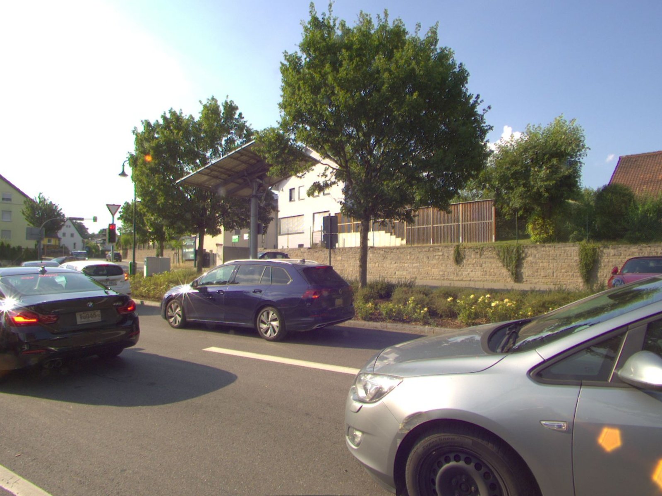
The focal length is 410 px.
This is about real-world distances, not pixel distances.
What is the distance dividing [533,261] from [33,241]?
67698 millimetres

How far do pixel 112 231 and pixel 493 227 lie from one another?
74.9 ft

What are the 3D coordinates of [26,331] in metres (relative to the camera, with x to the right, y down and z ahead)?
(-3.49, 0.92, 4.49)

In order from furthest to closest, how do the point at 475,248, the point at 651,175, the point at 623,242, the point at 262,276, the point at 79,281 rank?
the point at 651,175, the point at 475,248, the point at 623,242, the point at 262,276, the point at 79,281

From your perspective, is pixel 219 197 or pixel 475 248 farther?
pixel 475 248

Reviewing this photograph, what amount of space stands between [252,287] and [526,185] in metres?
16.8

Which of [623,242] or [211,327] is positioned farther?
[623,242]

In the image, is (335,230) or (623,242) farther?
(623,242)

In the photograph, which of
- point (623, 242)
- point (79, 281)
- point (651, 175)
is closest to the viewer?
point (79, 281)

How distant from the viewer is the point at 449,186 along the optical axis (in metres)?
9.82

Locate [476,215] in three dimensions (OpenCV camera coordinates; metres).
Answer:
(8.93, -1.94, 25.57)

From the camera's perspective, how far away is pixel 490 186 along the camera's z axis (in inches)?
933

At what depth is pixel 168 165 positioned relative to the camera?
53.8ft

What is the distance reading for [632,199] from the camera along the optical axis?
19552 mm

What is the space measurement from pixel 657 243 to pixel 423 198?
15.3 metres

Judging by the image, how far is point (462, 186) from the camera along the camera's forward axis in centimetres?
1039

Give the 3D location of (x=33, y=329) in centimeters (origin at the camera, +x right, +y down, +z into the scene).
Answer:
(-344, 91, 452)

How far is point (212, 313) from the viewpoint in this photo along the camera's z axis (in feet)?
26.6

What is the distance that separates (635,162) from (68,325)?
4519cm

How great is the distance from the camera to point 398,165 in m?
9.96

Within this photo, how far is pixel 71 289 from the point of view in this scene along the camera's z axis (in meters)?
5.41

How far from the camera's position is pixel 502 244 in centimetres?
2355

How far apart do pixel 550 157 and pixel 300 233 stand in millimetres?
25092
